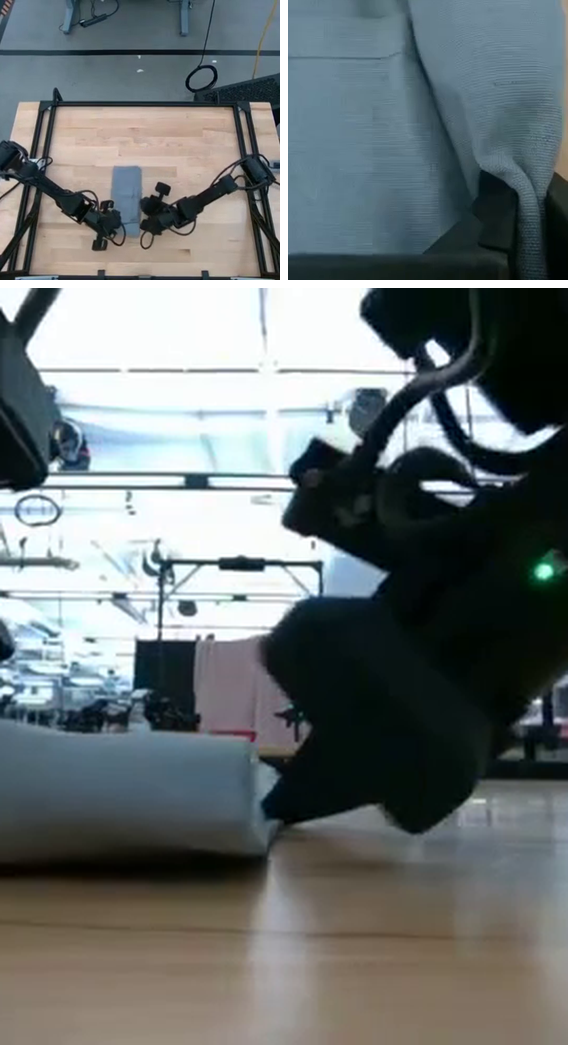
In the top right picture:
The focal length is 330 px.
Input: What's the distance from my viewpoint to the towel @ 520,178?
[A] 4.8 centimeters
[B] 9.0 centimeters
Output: [B] 9.0 centimeters
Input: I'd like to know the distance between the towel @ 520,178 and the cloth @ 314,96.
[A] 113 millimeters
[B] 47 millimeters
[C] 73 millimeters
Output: [C] 73 millimeters
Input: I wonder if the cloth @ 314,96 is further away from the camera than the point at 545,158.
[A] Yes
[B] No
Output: [A] Yes
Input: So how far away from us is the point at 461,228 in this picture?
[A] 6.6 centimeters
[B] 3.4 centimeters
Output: [A] 6.6 centimeters
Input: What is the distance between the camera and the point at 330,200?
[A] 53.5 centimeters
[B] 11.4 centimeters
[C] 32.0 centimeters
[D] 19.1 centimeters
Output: [B] 11.4 centimeters
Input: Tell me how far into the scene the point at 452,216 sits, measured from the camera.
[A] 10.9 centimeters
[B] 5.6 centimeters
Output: [A] 10.9 centimeters
